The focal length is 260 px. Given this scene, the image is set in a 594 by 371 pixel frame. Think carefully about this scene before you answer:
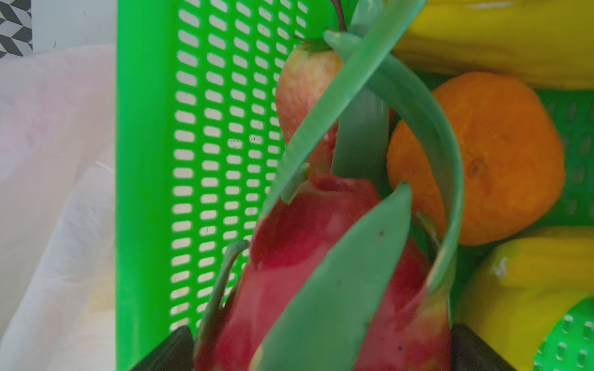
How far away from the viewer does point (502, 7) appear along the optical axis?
74mm

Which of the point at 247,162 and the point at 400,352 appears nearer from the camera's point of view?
the point at 400,352

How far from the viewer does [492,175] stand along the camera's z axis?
0.08 meters

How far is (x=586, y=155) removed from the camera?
0.314ft

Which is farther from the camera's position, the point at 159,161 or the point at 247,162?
the point at 247,162

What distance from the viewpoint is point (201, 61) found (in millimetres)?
115

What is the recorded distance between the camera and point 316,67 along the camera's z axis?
4.23 inches

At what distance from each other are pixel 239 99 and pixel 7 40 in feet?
2.08

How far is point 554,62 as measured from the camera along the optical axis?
77 millimetres

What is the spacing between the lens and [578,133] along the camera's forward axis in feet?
0.32

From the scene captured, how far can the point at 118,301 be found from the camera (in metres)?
0.11

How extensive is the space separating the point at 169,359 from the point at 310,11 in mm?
164

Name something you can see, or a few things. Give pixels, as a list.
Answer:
- dragon fruit (328,293)

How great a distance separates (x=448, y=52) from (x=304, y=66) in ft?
0.18

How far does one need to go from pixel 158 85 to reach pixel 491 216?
0.13 metres

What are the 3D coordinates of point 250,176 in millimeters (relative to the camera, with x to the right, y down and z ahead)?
(-24, -4, 139)

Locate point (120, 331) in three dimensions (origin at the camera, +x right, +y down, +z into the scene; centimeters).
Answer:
(-7.4, 5.8, 11.2)

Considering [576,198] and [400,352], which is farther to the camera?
[576,198]
